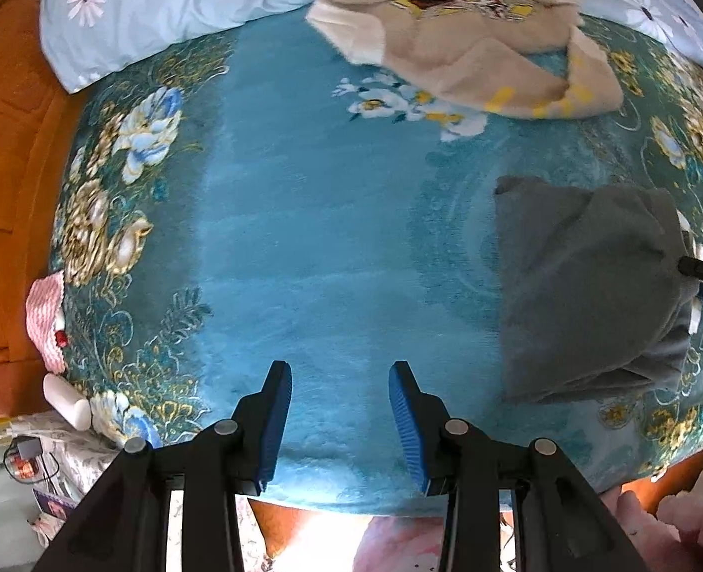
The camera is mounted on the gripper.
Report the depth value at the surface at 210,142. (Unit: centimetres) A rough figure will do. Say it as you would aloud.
Thirty-two centimetres
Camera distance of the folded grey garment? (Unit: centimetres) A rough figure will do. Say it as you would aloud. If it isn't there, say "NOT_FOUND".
Twenty-one centimetres
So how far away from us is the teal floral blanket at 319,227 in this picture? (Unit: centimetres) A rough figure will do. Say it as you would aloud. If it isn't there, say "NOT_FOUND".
Twenty-eight centimetres
